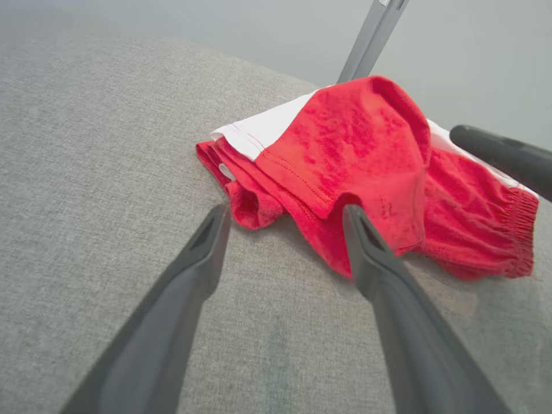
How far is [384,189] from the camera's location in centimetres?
16.5

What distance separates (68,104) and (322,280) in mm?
224

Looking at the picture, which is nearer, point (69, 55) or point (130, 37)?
point (69, 55)

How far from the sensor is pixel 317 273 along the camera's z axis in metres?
0.174

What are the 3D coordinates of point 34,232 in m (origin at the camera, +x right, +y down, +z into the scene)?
(-0.123, 0.013, 0.142)

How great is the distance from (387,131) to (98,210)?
18.6 centimetres

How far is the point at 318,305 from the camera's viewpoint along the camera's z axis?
0.162 metres

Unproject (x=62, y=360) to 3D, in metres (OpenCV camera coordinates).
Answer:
(-0.089, 0.064, 0.116)

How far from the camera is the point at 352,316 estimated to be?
0.537ft

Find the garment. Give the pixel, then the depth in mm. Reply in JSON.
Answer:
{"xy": [365, 167], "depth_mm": 181}

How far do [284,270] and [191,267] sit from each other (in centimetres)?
10.0

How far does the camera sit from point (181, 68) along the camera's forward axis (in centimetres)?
29.7

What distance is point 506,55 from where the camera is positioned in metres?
0.624

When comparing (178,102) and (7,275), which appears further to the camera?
(178,102)

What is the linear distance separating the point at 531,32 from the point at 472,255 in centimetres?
73.8

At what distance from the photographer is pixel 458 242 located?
189 mm

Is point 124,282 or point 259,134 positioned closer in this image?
point 124,282

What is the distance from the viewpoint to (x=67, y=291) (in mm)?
131
